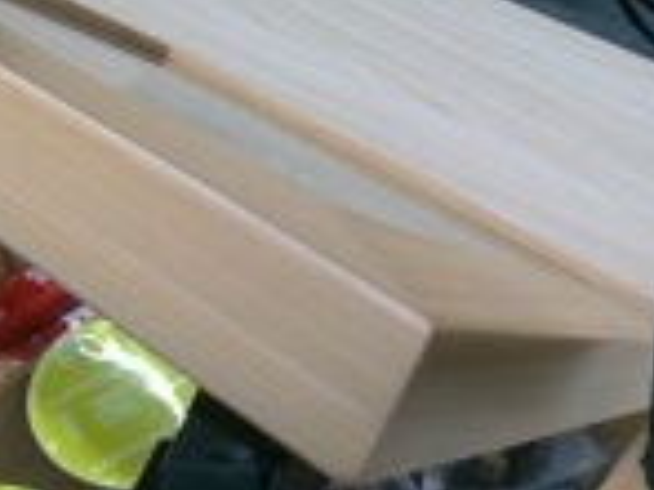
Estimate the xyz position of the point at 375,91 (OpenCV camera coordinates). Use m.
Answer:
(0.026, -0.076, 0.488)

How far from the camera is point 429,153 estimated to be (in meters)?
0.45

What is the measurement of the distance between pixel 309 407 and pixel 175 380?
19.9cm

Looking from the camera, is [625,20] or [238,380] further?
[625,20]

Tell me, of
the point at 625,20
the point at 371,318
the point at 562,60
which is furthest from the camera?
the point at 625,20

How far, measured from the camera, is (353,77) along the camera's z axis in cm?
49.6

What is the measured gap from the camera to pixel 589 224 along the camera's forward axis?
16.46 inches

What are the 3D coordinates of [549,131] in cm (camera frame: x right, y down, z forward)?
(10.9, -5.5, 46.9)

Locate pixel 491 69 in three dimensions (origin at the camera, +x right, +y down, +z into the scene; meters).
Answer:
(0.087, -0.091, 0.507)

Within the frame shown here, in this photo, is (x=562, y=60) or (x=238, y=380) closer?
(x=238, y=380)

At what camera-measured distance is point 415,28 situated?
0.53m

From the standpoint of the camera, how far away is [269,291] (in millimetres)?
67

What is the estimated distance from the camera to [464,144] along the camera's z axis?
459 millimetres

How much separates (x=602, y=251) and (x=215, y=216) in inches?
14.21

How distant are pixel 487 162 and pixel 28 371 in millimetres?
253

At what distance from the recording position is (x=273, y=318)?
6.7cm

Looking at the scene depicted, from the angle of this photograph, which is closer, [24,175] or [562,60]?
[24,175]

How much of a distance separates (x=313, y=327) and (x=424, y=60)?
461 mm

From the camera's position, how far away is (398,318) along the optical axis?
63 millimetres

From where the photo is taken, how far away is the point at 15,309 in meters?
0.30

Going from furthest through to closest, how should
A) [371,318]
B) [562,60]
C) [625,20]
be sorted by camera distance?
[625,20]
[562,60]
[371,318]

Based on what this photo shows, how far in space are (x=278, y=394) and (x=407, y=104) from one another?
421 mm
